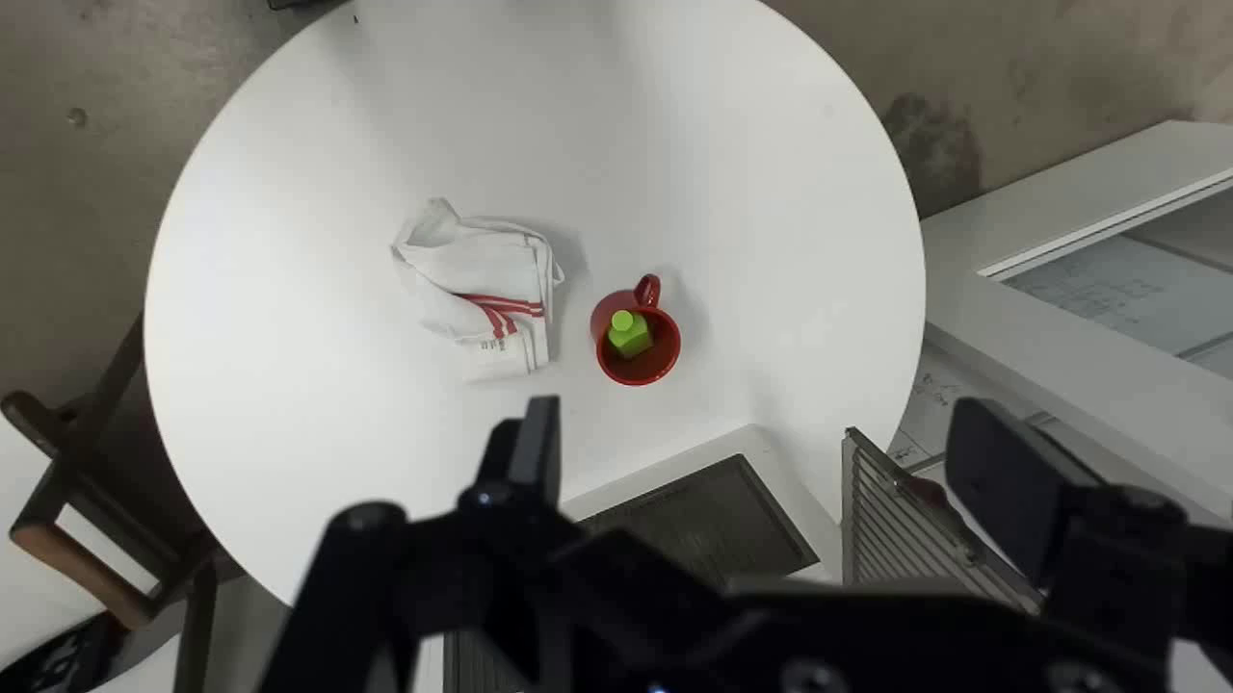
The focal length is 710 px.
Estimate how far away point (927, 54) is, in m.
1.516
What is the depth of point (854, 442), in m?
0.578
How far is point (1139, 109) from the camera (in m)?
1.681
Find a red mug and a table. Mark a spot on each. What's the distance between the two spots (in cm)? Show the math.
Red mug: pixel (642, 370), depth ≈ 82.6 cm
Table: pixel (770, 193), depth ≈ 76.5 cm
Difference across the image ≈ 23.7 cm
Depth difference = 82.6 - 76.5 = 6.1 cm
Straight-line distance = sqrt(difference across the image^2 + depth difference^2) = sqrt(23.7^2 + 6.1^2) = 24.5 cm
